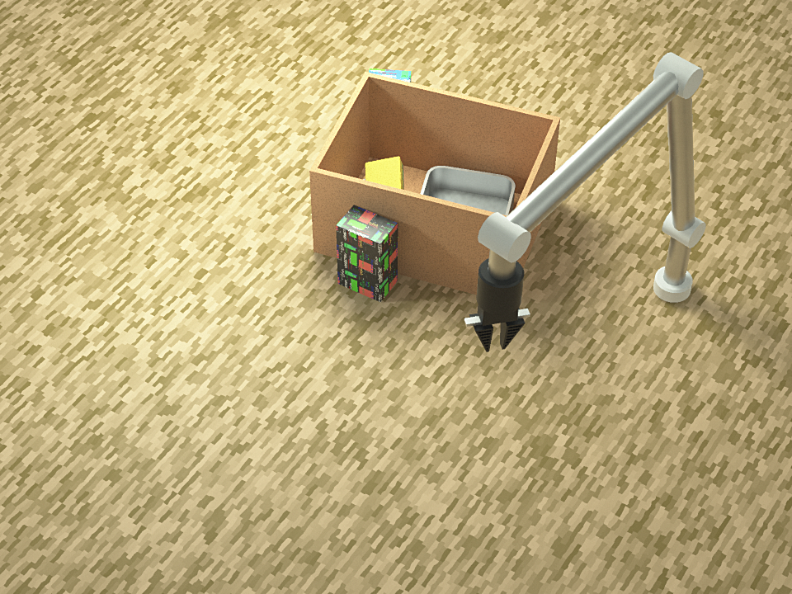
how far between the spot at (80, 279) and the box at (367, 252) approximately 57 cm
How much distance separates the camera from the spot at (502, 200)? approximately 324 cm
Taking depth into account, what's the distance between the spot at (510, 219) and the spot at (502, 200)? approximately 83 cm
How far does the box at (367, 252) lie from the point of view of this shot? approximately 299 cm
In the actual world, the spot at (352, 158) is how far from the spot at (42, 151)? approximately 66 cm
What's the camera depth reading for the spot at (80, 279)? approximately 311 cm
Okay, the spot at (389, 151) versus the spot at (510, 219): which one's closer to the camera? the spot at (510, 219)
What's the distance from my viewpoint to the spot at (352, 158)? approximately 321 cm
